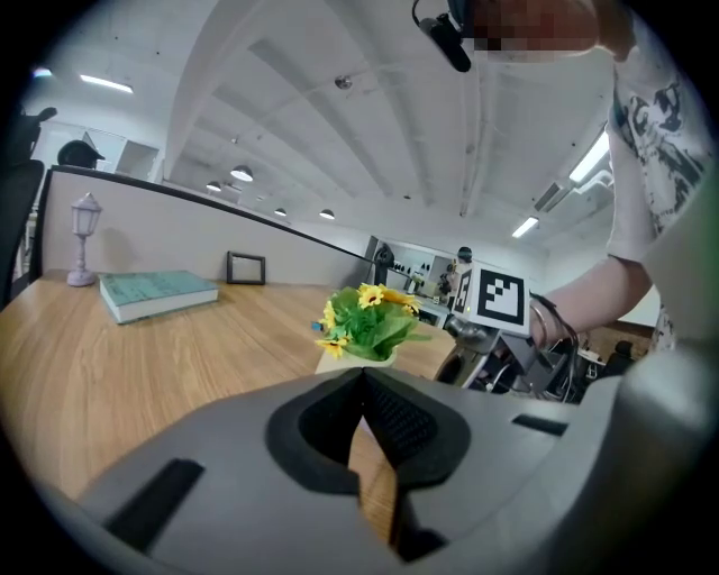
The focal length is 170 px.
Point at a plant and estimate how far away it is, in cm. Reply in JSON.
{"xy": [365, 322], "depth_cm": 20.5}
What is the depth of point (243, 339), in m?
0.251
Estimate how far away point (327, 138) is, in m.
3.146
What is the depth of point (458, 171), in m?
2.968
